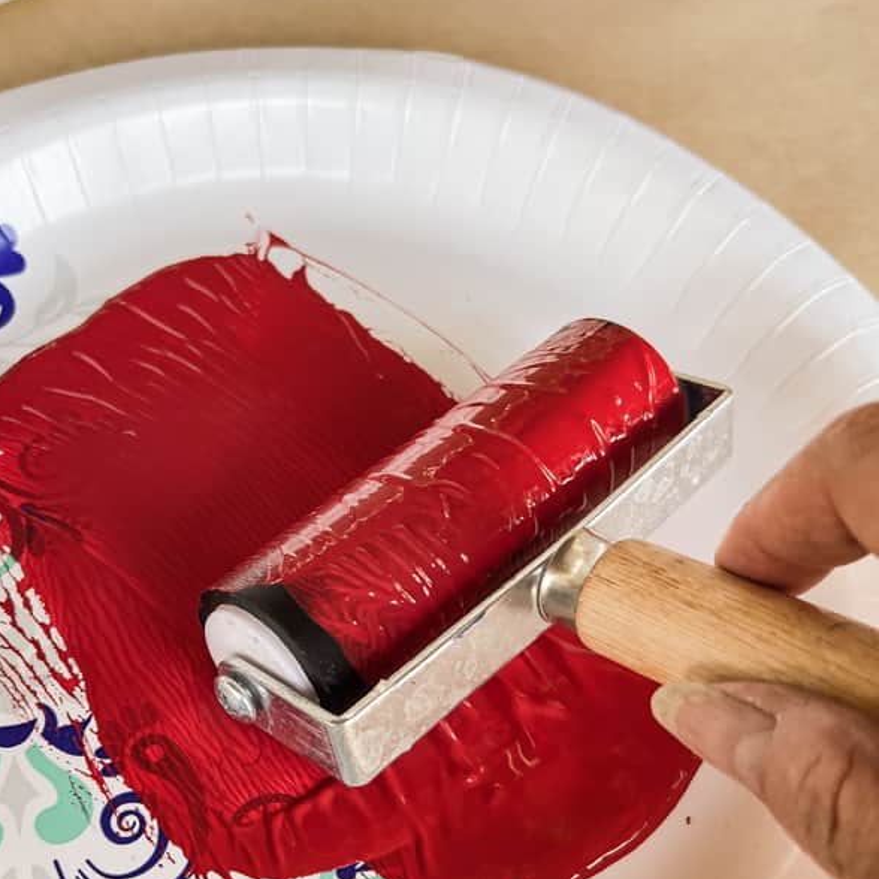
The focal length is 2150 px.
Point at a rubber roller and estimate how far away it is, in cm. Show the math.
Position in the image: (449, 516)
Edges: (220, 664), (659, 359)
Apparent size = sqrt((659 - 220)^2 + (664 - 359)^2) = 535 px
Physical size: about 9.4 cm
Depth = focal length * physical size / apparent size = 2150 * 9.4 / 535 = 37.8 cm
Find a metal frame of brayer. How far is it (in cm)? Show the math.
Position in the image: (489, 618)
Edges: (292, 748), (727, 438)
Apparent size = sqrt((727 - 292)^2 + (748 - 438)^2) = 534 px
Physical size: about 9.2 cm
Depth = focal length * physical size / apparent size = 2150 * 9.2 / 534 = 37.0 cm
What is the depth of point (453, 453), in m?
0.384
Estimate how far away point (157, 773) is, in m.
0.384
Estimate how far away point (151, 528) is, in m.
0.412
